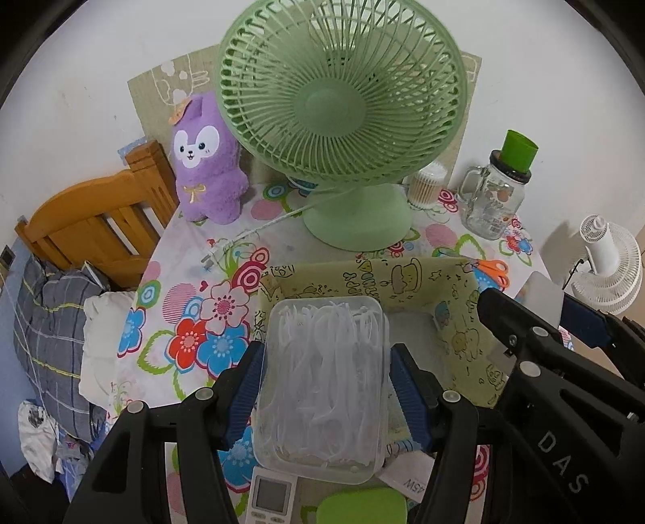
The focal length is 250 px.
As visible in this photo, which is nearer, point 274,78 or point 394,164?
point 274,78

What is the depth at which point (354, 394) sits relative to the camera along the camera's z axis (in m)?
0.10

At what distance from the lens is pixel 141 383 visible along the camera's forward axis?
9.38 inches

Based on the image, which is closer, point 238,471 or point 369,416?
point 369,416

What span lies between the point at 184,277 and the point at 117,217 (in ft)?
1.21

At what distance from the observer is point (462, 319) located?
0.21m

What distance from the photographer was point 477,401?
0.572 ft

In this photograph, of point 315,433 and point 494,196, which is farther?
point 494,196

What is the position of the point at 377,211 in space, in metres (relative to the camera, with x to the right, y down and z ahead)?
(0.079, -0.108, 0.360)

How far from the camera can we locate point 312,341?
109 mm

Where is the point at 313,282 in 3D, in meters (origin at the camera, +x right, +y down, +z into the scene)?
(-0.011, 0.000, 0.220)

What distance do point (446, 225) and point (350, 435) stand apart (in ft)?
1.24

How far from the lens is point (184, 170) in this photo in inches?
12.24

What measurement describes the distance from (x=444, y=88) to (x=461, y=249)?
0.27 meters

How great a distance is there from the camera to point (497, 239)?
0.36 meters

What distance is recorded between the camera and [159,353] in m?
0.26

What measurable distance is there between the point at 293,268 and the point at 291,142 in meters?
0.11

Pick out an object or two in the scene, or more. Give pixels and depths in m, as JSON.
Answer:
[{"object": "cartoon-print bin", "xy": [456, 282], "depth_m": 0.224}]
